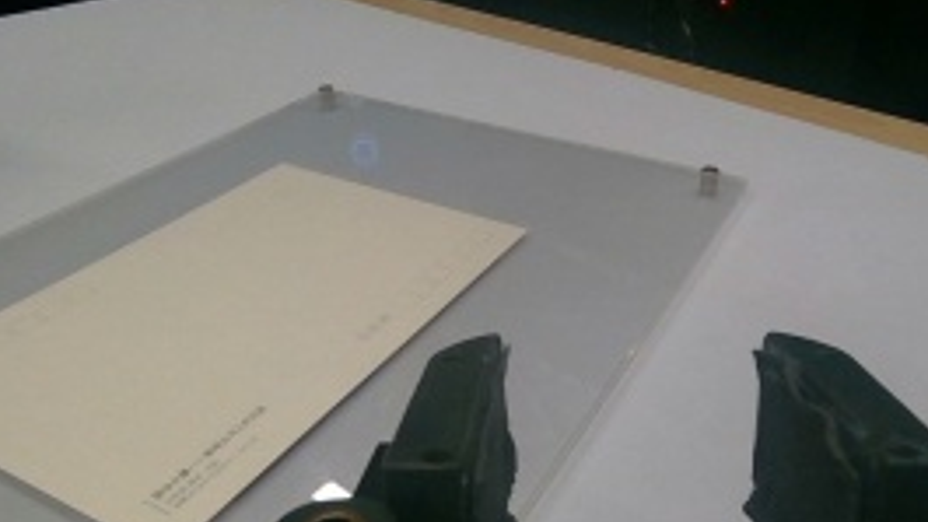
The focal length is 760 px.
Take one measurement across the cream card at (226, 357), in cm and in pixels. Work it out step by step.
Actual span ≈ 18.6 cm
Endpoints: (7, 472), (488, 221)
Span in pixels = √((488 − 7)² + (472 − 221)²) = 543 px
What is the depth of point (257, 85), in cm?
44.4
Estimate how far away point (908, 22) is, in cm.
159.7
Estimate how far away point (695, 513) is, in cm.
20.4
